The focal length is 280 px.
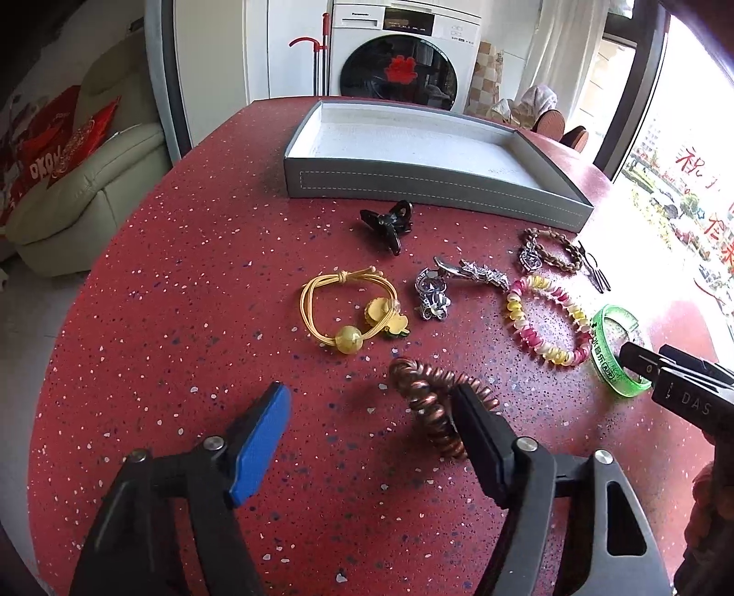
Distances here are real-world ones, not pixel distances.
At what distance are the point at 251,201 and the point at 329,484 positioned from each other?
0.214 meters

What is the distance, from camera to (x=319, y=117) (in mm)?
300

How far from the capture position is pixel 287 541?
0.086 metres

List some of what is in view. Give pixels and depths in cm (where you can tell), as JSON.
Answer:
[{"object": "gray tray", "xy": [413, 183], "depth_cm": 20.2}, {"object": "copper coil tie", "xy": [431, 403]}]

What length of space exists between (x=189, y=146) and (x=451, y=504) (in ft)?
4.105

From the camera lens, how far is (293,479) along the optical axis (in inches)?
4.05

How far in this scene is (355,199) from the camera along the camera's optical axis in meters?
0.216

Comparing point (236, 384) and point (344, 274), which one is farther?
point (344, 274)

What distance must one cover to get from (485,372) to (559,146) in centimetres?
60.4

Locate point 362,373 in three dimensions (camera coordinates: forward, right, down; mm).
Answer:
(134, -4, 29)

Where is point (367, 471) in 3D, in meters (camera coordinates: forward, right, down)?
(0.108, -0.001, 0.068)

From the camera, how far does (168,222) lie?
0.640 ft

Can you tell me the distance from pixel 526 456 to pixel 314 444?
0.283 ft

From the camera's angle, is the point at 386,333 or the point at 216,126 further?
the point at 216,126

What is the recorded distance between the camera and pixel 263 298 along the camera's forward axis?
15.5cm

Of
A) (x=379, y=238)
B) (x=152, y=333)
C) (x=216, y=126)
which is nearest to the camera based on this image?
(x=152, y=333)

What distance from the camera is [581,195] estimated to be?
0.717 feet

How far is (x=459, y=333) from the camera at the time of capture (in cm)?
15.1
